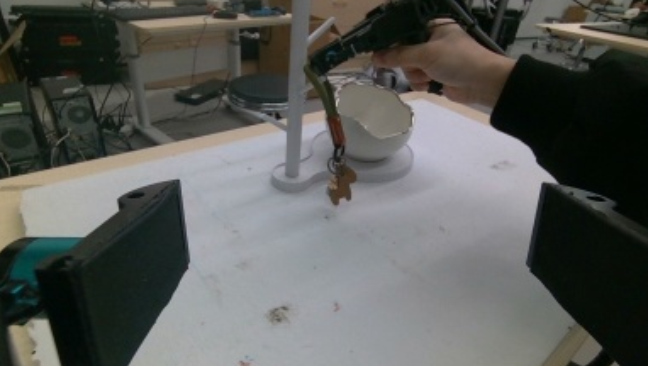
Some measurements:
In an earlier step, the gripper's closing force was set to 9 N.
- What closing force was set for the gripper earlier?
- The closing force was set to 9 N.
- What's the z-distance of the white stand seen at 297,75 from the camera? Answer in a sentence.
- Seen from the camera, the white stand seen at 297,75 lies at a depth of 443 mm.
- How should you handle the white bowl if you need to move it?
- I should grip it gently and keep it steady, since it may be breakable and its rim is uneven.
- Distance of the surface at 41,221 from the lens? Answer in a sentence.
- By my estimate, the surface at 41,221 is 421 mm from the camera.
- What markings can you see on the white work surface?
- There are a few dark smudges and small reddish specks on it.
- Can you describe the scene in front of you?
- A hand in a black sleeve is by a black device, with a keychain hanging in front of a white bowl and a white stand on a white-covered table. My two dark gripper fingers show at the left and right edges. Behind the table is a cluttered room with desks and computer equipment.
